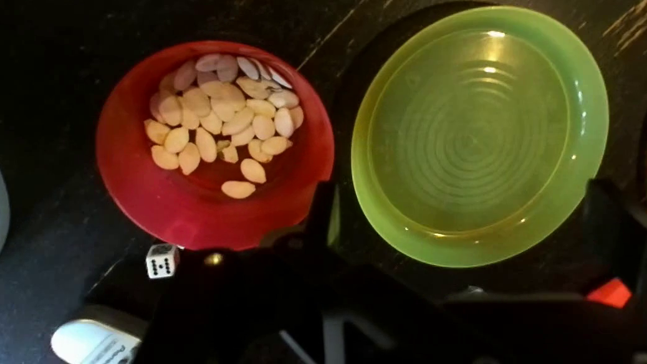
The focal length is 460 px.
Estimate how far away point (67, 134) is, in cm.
26.8
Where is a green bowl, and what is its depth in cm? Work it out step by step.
Pixel: (473, 140)
Edges: (409, 256), (546, 16)
Apparent size = √((546 − 409)² + (256 − 16)²) = 276 px
Real size ≈ 18.9 cm
Distance from the camera = focal length × real size ÷ apparent size = 460 × 18.9 ÷ 276 = 31.5 cm
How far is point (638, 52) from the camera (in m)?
0.333
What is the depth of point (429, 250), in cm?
33.9
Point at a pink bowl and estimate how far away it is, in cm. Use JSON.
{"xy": [187, 220], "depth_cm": 28.3}
